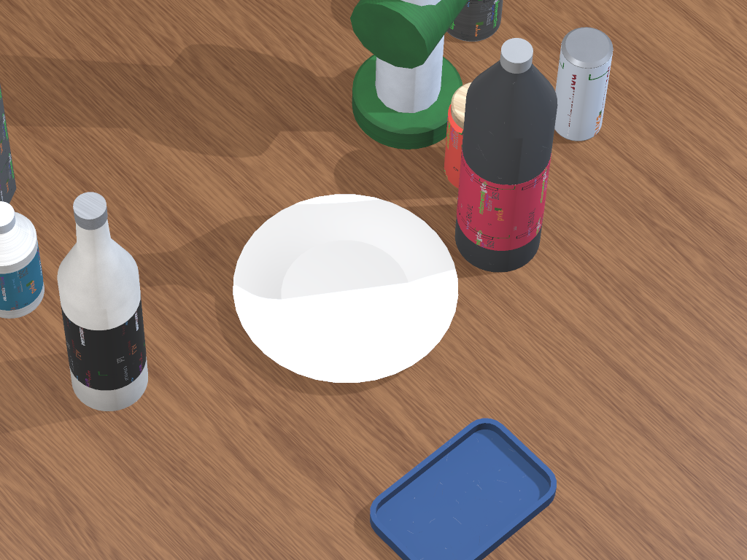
Question: how far away is the plate at pixel (x=345, y=288) from the camera in this shot
Answer in m.
Answer: 2.76 metres

Question: What's the camera depth reading for the tray at pixel (x=464, y=496)? Answer in m.
Answer: 2.63 metres

Question: Estimate the distance between the camera and the surface at (x=340, y=254). Answer in m.
Answer: 2.78 metres

Question: I'd like the distance from the camera to the bottle at pixel (x=102, y=313). Answer in m.
Answer: 2.53 metres

Question: how far is it the bottle at pixel (x=102, y=313) to the surface at (x=727, y=361)
Answer in m.
Answer: 0.64 metres

Question: Estimate depth: the surface at (x=165, y=558). Answer in m.
Answer: 2.59 metres

Question: How far into the scene is the surface at (x=441, y=110), counting from the camera? Answer in m.
Answer: 2.85 metres

